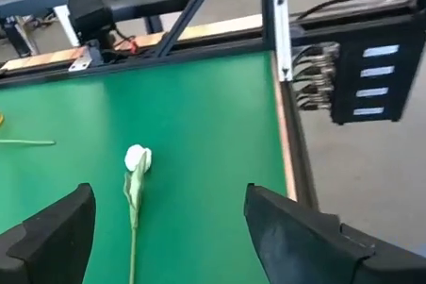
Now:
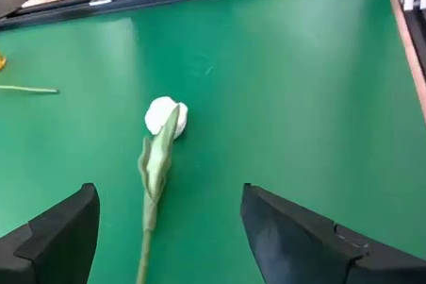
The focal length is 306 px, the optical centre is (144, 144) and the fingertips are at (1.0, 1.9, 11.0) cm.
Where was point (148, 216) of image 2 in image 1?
[134, 219]
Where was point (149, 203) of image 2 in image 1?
[133, 212]
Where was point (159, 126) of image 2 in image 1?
[134, 166]
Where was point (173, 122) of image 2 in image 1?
[143, 162]
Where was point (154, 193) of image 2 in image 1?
[136, 206]
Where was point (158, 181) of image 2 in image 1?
[138, 198]
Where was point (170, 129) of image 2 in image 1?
[141, 167]
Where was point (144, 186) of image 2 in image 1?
[129, 202]
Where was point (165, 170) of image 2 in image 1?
[141, 192]
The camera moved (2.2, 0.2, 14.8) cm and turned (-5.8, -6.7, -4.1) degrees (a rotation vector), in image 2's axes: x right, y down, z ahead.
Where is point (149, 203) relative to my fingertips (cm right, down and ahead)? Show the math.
Match in image 1: (133, 212)
Lens distortion: small
With the camera's turn undone = (133, 212) rotated by (5.8, 6.7, 4.1) degrees = (165, 181)
Disparity in y = 181 - 203 = -22 px
Pixels from centre = 181 - 144 = 37 px
Depth = (focal length · move down - pixels from centre · move ahead) / disparity = (306 · 0.2 - 37 · 14.8) / (-22) = (61.2 - 547.6) / (-22) = -486.4 / (-22) = 22.1 cm
Right of the camera = (x - centre x) · depth / focal length = (149 - 144) · 22.1 / 306 = 0.4 cm
Down from the camera = (y - centre y) · depth / focal length = (203 - 144) · 22.1 / 306 = 4.3 cm
From the fingertips = (right, down, depth) - fingertips = (0.4, 4.3, 22.1) - (1.0, 1.9, 11.0) = (-0.6, 2.4, 11.1) cm
Between the fingers? no
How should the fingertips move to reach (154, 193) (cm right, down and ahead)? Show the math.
Match in image 1: (136, 206)
Lens distortion: small
With the camera's turn undone = (136, 206) rotated by (5.8, 6.7, 4.1) degrees = (168, 175)
Disparity in y = 175 - 193 = -18 px
Pixels from centre = 175 - 144 = 31 px
Depth = (focal length · move down - pixels from centre · move ahead) / disparity = (306 · 0.2 - 31 · 14.8) / (-18) = (61.2 - 458.8) / (-18) = -397.6 / (-18) = 22.1 cm
Right of the camera = (x - centre x) · depth / focal length = (154 - 144) · 22.1 / 306 = 0.7 cm
Down from the camera = (y - centre y) · depth / focal length = (193 - 144) · 22.1 / 306 = 3.5 cm
From the fingertips = (right, down, depth) - fingertips = (0.7, 3.5, 22.1) - (1.0, 1.9, 11.0) = (-0.3, 1.6, 11.1) cm
Between the fingers? no
